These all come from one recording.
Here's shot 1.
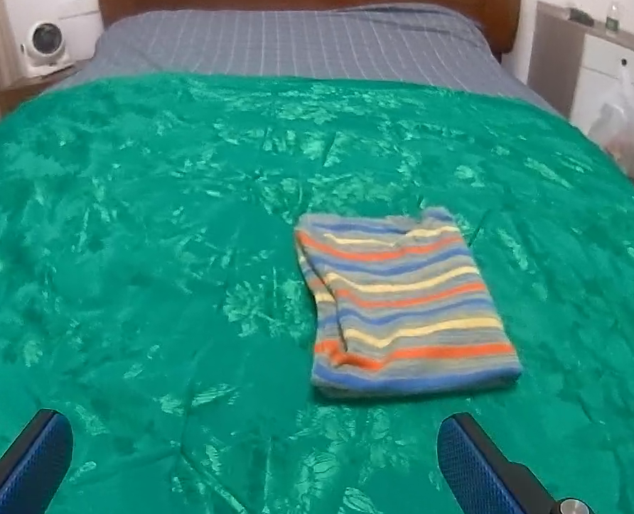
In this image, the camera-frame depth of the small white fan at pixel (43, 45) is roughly 161.2 cm.
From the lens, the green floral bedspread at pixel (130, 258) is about 44.7 cm away.
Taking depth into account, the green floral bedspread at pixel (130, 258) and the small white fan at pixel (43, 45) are 189.4 cm apart.
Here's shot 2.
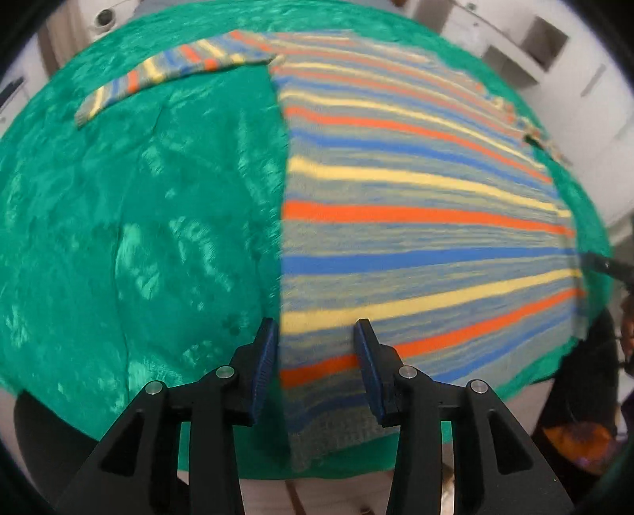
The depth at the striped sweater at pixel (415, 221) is 13.7 cm.
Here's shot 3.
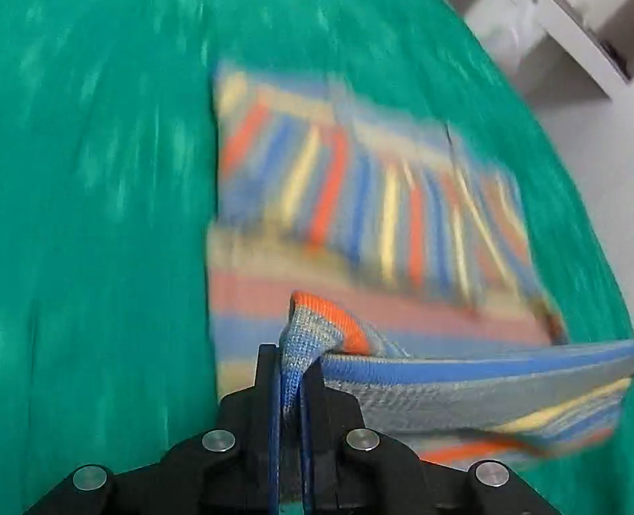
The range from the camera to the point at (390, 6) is 67.1 cm.
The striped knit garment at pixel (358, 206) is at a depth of 33.8 cm.
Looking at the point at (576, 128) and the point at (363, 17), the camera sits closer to the point at (363, 17).
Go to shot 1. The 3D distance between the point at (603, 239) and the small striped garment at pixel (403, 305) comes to 37.2 cm.
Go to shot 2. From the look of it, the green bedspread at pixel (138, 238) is 10.9 cm from the camera.
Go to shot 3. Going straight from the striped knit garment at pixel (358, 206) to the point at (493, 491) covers 29.1 cm.
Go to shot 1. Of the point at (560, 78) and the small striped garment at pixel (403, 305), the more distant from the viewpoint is the point at (560, 78).
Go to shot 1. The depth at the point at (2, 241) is 46.2 cm.
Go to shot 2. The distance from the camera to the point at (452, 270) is 13.4 cm.
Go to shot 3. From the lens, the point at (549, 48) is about 202.5 cm away.
